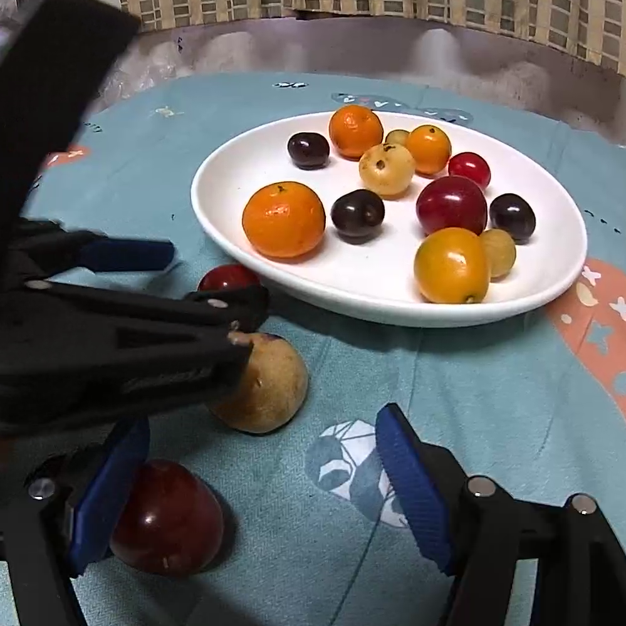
**Width across the smooth orange fruit at (284, 213), please. No need to be exact.**
43 mm

**Of the tan round fruit at (270, 395) and the plate, which is a longer way from the camera?**
the plate

